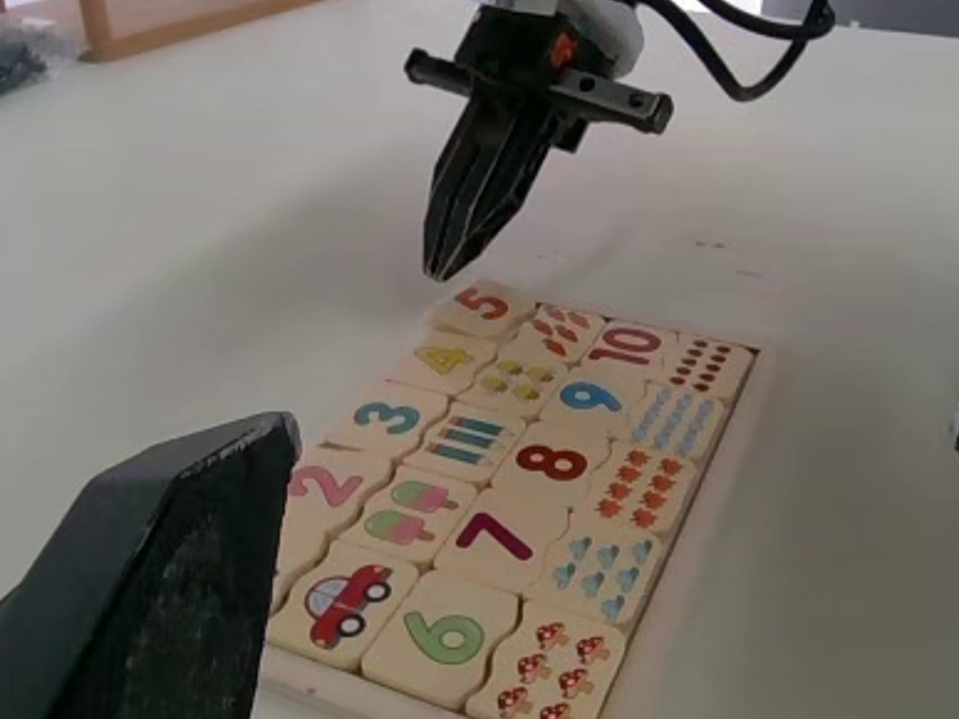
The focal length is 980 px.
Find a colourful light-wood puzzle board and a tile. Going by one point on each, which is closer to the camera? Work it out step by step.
Colourful light-wood puzzle board: pixel (501, 524), depth ≈ 26.7 cm
Tile: pixel (429, 650), depth ≈ 22.9 cm
Comparison: 22.9 < 26.7
Answer: tile
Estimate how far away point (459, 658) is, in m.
0.228
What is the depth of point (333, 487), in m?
0.280
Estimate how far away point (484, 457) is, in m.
0.293
